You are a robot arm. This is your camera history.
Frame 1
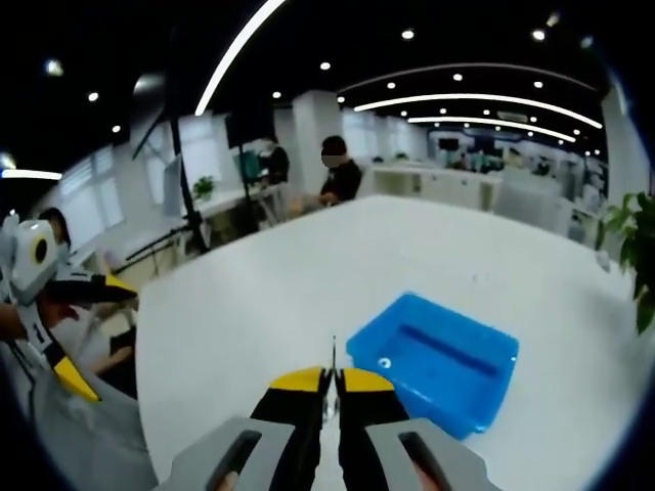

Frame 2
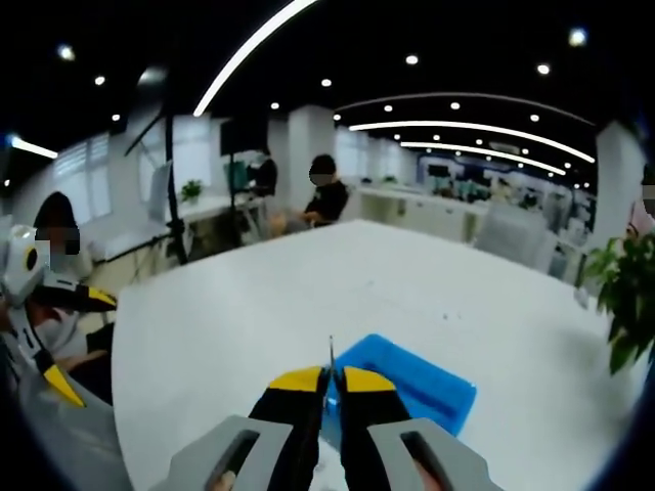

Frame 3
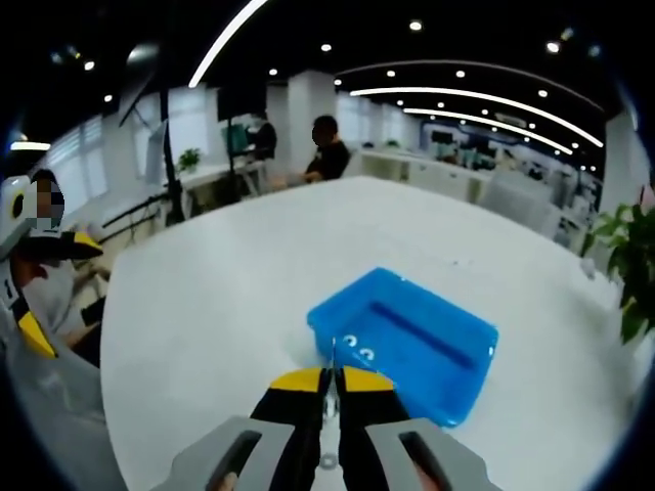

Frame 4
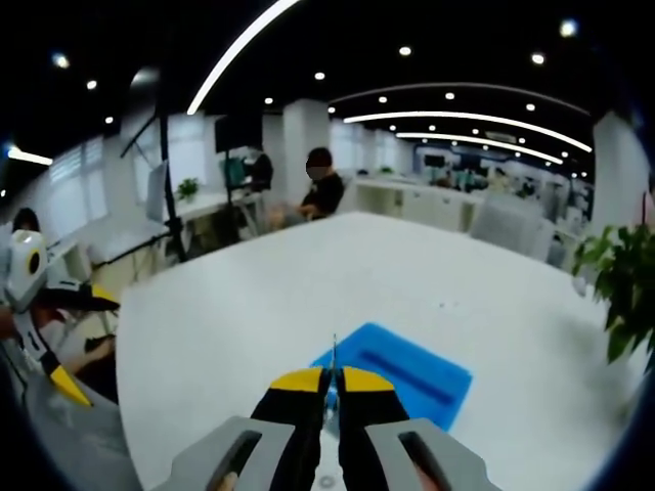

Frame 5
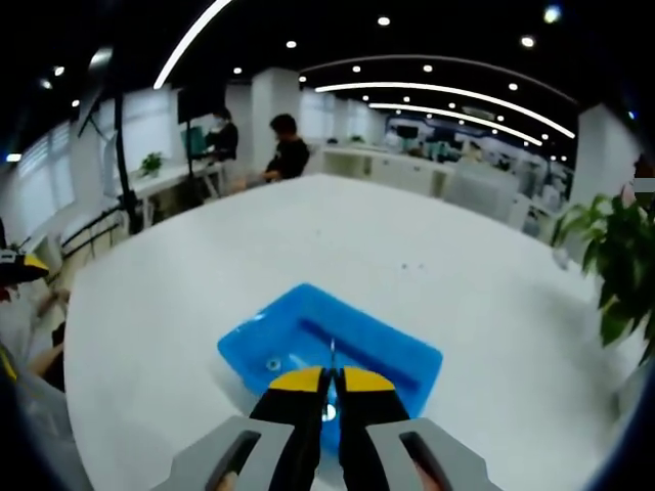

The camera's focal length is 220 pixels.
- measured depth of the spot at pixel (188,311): 10.2 inches
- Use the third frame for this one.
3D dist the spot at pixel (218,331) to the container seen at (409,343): 9.3 inches
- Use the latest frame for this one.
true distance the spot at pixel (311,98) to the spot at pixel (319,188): 183.0 inches
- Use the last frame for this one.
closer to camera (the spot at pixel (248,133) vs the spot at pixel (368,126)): the spot at pixel (248,133)
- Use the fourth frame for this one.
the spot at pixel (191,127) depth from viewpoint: 109.9 inches
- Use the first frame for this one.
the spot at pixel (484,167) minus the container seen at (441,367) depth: 128.7 inches
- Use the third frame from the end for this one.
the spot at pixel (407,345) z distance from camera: 9.0 inches
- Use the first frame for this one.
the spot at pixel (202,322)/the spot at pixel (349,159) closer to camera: the spot at pixel (202,322)
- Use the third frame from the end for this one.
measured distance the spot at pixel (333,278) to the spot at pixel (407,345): 6.2 inches
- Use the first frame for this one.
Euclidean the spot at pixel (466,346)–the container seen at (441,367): 1.6 inches
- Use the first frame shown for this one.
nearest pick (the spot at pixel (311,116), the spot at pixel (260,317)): the spot at pixel (260,317)
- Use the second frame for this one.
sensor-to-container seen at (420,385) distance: 9.2 inches
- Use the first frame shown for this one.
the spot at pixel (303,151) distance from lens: 139.2 inches
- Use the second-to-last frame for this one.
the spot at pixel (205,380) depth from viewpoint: 9.8 inches
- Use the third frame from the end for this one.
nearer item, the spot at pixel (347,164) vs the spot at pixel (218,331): the spot at pixel (218,331)
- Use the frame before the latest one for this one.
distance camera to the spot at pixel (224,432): 1.8 inches
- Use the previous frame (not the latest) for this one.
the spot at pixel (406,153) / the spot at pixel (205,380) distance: 240.1 inches
